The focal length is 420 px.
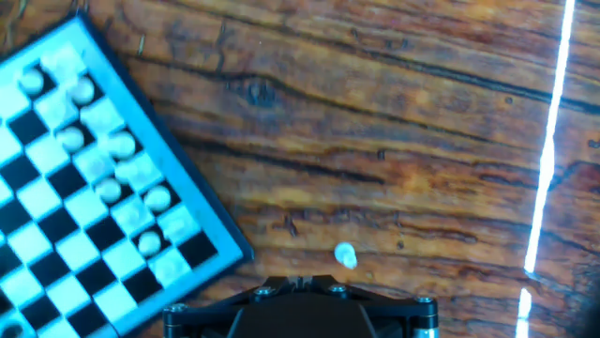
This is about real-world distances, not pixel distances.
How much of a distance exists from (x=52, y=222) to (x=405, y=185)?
25.3 cm

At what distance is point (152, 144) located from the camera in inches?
11.56

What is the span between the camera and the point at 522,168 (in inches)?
12.83

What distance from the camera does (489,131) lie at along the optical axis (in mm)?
323

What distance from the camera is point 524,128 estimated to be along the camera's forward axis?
325mm

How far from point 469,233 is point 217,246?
19.0cm

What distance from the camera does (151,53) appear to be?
307 mm

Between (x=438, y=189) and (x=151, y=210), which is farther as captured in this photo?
(x=438, y=189)

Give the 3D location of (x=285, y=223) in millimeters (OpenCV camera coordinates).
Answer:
(-14, 37, 317)

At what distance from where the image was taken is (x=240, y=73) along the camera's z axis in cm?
31.1

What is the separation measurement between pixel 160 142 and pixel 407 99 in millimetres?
182

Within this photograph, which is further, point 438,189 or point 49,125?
point 438,189

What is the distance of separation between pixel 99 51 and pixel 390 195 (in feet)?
0.755

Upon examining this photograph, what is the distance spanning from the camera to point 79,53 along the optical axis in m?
0.288

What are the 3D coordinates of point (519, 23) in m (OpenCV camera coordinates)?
(0.163, -0.114, 0.321)

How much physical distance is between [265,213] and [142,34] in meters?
0.157

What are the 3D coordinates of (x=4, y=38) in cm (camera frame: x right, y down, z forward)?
(-21.2, -9.7, 29.8)

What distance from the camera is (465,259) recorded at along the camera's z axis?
32.7cm

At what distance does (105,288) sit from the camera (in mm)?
296

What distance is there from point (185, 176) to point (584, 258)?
12.27 inches
